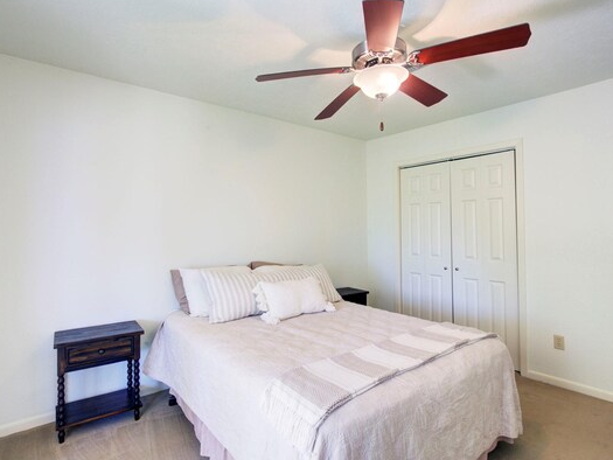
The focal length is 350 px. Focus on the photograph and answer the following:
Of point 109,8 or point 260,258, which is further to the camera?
point 260,258

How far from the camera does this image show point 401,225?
4.02m

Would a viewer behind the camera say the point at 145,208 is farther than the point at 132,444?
Yes

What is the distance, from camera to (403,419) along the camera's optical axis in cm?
140

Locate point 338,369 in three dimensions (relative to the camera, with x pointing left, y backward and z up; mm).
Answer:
(-137, -1562, -618)

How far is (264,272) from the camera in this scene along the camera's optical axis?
9.33 ft

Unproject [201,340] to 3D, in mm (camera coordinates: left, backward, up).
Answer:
(626, -2049, -653)

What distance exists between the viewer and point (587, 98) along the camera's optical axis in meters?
2.74

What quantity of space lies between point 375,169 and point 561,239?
6.50 feet

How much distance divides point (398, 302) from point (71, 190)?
11.0 ft

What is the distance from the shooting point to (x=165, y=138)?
2.74 meters

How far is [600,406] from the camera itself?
261cm

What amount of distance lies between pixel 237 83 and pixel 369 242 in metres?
2.50

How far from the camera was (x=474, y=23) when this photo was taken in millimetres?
1859

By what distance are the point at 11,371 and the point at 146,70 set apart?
2135 millimetres

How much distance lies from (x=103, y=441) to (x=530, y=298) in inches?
133

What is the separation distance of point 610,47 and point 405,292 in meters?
2.67

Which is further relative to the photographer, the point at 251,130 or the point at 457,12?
the point at 251,130

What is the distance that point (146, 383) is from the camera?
2627 millimetres

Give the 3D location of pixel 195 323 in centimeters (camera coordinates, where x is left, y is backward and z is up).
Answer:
(75, -233, -63)

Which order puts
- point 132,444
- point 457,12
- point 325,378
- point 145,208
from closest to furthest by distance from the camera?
1. point 325,378
2. point 457,12
3. point 132,444
4. point 145,208

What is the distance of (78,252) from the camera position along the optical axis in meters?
2.35

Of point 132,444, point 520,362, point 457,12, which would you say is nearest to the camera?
point 457,12
